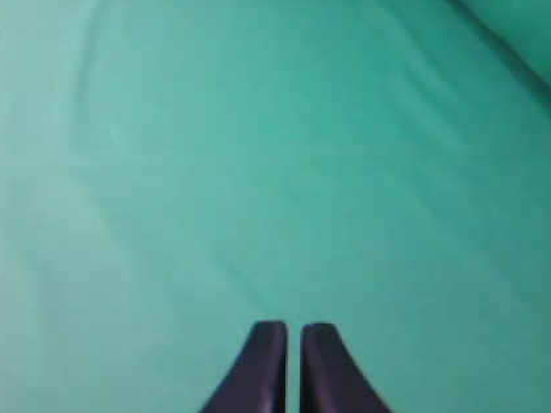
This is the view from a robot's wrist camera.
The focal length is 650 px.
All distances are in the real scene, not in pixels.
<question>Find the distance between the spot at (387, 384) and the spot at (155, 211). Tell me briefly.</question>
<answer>I'd say 0.157 meters.</answer>
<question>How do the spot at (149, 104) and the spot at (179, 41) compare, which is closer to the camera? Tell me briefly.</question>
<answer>the spot at (149, 104)</answer>
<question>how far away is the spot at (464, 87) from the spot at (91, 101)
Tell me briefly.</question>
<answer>I'd say 0.260 meters.</answer>
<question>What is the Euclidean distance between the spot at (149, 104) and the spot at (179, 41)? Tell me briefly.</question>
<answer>It comes to 0.096 meters.</answer>
